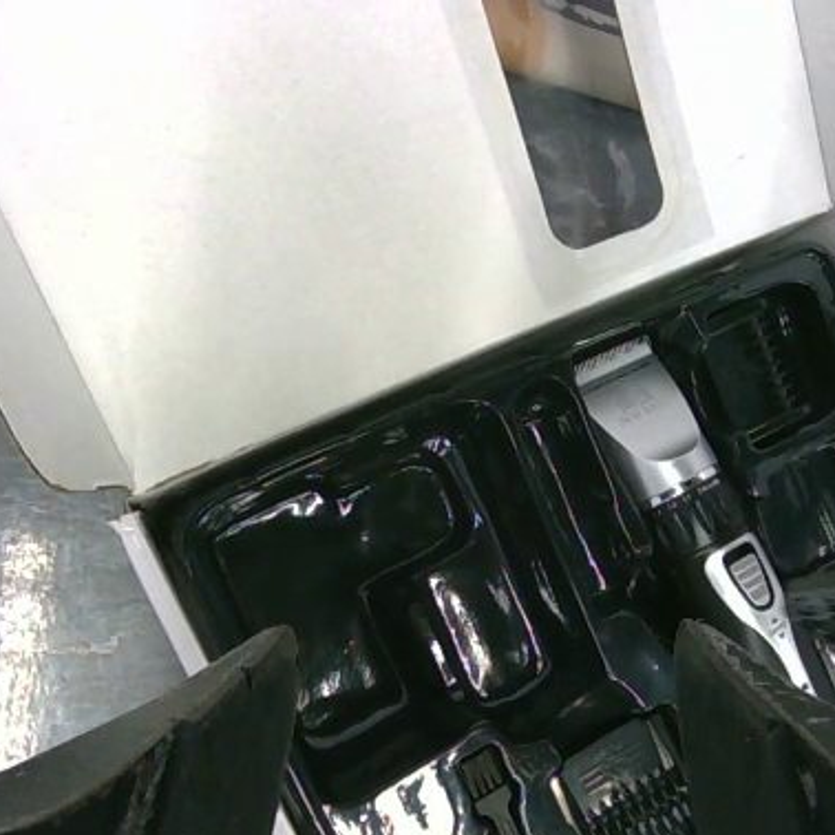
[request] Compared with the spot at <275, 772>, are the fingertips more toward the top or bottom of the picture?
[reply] top
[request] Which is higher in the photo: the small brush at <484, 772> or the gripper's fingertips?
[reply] the gripper's fingertips
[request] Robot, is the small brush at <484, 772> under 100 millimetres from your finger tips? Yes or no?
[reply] no
